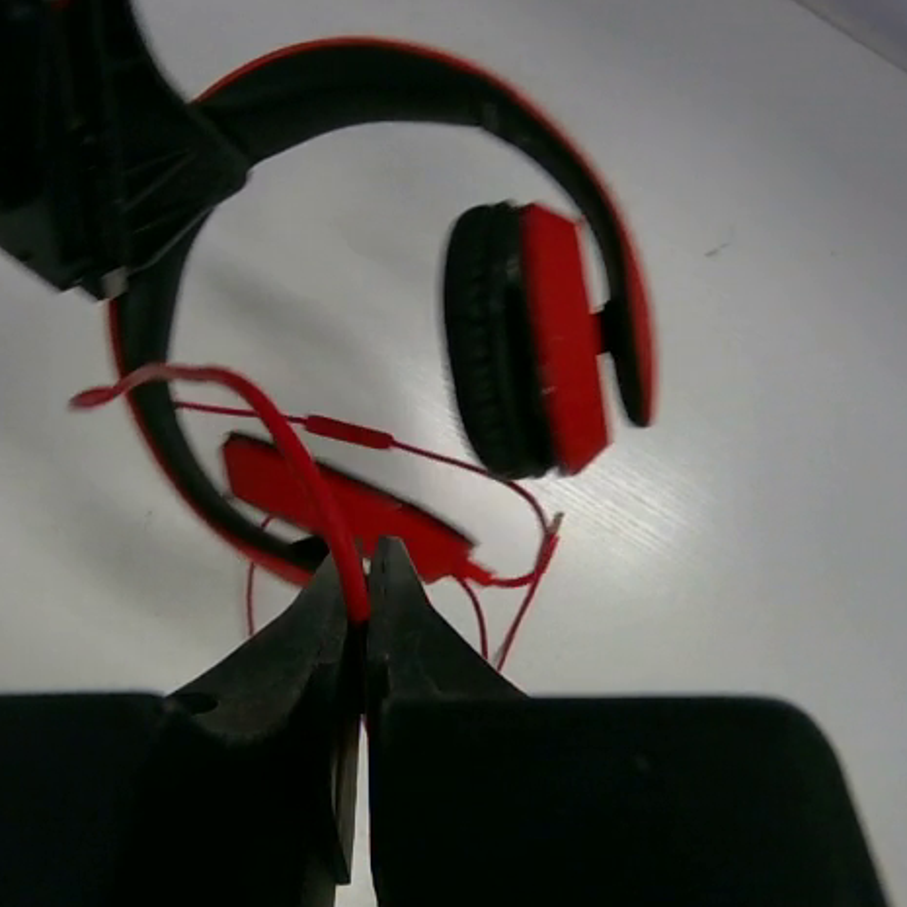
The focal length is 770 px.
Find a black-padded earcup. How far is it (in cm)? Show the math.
Location: (492, 352)
Edges: (472, 210), (511, 476)
Span in the image = sqrt((511 - 472)^2 + (476 - 210)^2) = 269 px
Physical span ≈ 8.2 cm
Distance = focal length * physical span / span in the image = 770 * 8.2 / 269 = 23.5 cm
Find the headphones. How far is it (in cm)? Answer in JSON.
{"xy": [531, 340], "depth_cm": 21.5}
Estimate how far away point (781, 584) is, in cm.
47.3
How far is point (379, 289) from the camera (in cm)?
46.1
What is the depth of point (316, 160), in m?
0.465
